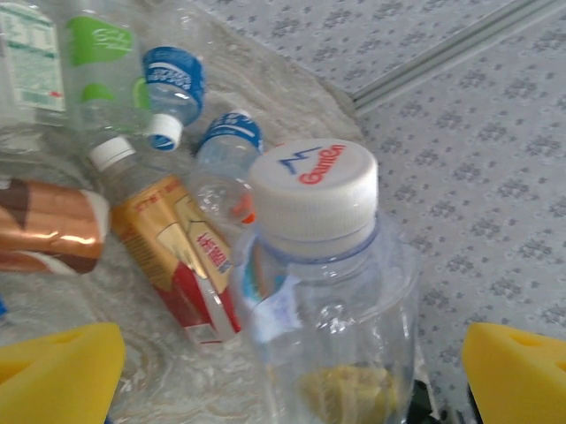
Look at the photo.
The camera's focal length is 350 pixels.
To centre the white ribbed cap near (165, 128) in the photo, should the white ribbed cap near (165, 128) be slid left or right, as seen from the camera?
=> right
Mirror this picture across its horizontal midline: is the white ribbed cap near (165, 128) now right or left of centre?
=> left
